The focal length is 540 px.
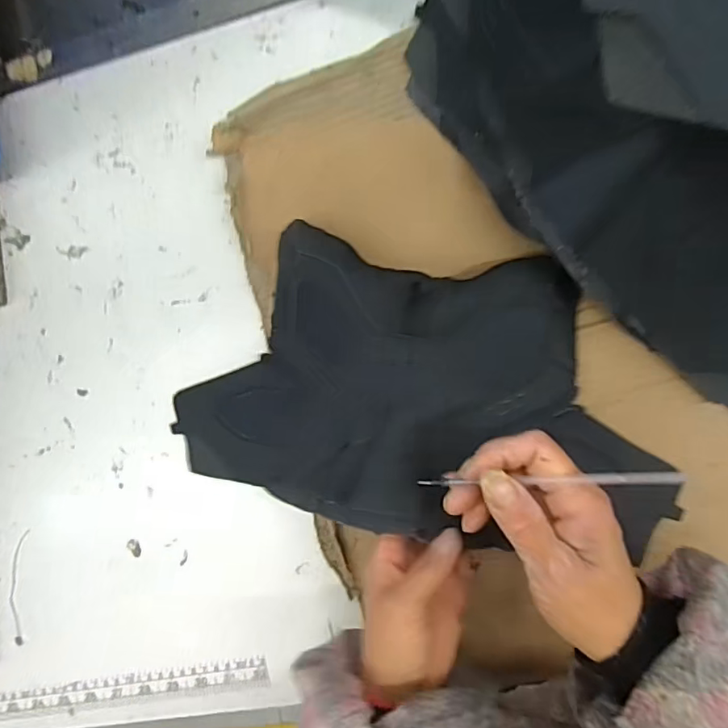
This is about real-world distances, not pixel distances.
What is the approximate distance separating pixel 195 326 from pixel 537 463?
0.943 ft

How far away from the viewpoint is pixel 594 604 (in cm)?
24.5

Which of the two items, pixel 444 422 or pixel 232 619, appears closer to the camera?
pixel 444 422

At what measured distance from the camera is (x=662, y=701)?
0.756 ft

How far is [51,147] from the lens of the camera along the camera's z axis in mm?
447

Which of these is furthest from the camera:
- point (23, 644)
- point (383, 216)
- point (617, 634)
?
point (23, 644)

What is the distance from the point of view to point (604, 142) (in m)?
0.293

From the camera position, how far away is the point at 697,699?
229 millimetres

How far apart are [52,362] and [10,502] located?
124 millimetres

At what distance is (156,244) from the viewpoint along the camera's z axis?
0.437m

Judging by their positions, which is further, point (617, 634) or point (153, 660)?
point (153, 660)

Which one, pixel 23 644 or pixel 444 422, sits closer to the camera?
pixel 444 422

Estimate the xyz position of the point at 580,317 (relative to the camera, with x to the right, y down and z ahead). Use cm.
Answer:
(15.1, -3.2, 37.8)

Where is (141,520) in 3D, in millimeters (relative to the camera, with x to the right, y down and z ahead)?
(-182, 128, 442)

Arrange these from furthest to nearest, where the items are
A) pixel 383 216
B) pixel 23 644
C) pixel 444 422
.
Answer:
1. pixel 23 644
2. pixel 383 216
3. pixel 444 422

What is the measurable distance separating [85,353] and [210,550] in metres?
0.192

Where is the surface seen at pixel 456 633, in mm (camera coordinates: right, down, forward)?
(58, 169, 341)

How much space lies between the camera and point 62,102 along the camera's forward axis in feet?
1.452

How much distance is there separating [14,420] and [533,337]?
42.5 cm

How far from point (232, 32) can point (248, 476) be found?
0.346 metres

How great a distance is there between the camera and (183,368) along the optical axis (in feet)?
1.413

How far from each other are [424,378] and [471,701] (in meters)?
0.192

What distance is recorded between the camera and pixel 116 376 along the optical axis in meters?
0.444
